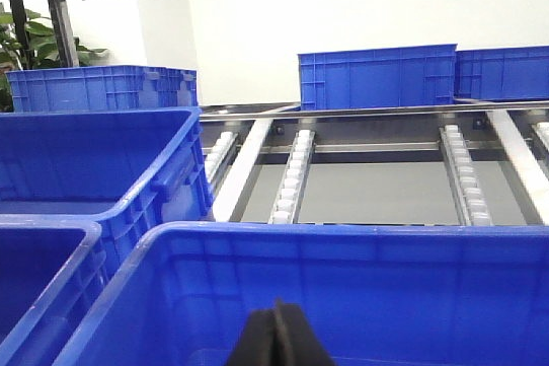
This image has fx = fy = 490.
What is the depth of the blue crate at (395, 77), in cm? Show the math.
Physical span ~ 38.9 cm
Edge pixels: (301, 81), (453, 74)
Span in the image = sqrt((453 - 301)**2 + (81 - 74)**2) = 152 px
Depth = focal length * physical span / span in the image = 490 * 38.9 / 152 = 125.4 cm
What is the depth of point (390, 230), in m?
0.424
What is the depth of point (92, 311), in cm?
37.8
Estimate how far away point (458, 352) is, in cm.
47.5
